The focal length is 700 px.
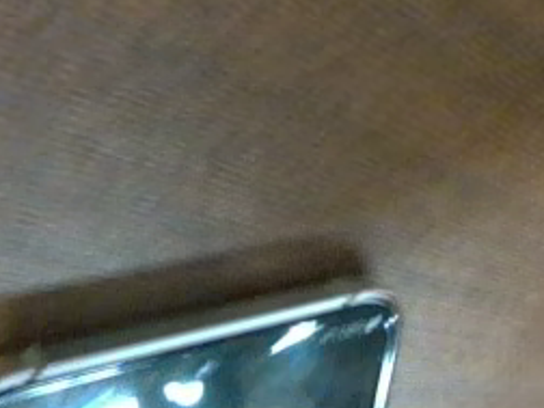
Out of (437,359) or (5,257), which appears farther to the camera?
(437,359)

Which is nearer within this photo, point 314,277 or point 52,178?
point 52,178

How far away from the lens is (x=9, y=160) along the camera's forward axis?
3.47 inches

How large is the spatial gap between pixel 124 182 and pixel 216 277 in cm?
2.3

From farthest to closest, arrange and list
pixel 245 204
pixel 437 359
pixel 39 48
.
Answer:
pixel 437 359 > pixel 245 204 > pixel 39 48

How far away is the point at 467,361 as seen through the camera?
5.96 inches

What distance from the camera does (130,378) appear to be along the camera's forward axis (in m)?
0.103

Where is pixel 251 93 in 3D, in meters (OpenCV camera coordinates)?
(-0.003, -0.015, 0.098)

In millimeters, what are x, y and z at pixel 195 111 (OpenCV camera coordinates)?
(-10, -12, 96)

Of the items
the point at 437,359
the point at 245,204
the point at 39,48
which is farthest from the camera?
the point at 437,359

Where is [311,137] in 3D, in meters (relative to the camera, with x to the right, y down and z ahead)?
(0.006, -0.010, 0.106)

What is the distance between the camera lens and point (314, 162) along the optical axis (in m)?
0.108

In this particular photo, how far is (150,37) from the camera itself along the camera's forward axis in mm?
89

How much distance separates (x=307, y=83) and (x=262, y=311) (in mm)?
37

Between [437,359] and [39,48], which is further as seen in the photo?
[437,359]

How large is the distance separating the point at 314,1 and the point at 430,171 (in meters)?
0.038

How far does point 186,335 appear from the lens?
0.348 feet

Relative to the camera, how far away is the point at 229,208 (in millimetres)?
105

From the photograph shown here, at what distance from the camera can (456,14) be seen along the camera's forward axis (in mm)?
106

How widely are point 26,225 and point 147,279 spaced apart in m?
0.020

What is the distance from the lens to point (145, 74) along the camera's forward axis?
0.297 ft

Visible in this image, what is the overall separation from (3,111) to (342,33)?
4.5 centimetres

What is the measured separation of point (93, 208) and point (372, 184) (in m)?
0.045
